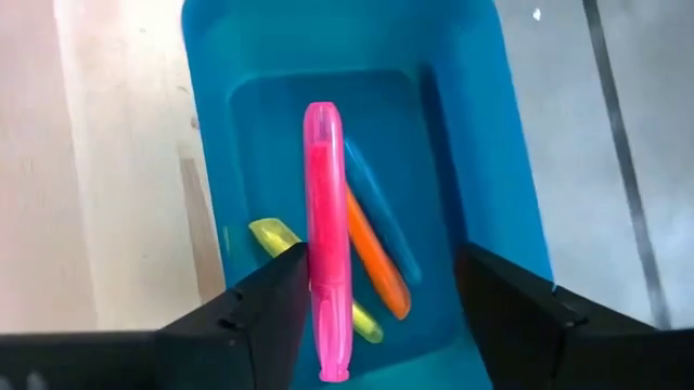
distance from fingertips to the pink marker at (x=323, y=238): 2.0 centimetres.
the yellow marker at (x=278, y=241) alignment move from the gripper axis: Left 4.7 centimetres; down 2.5 centimetres.
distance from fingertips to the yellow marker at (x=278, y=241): 7.7 centimetres.
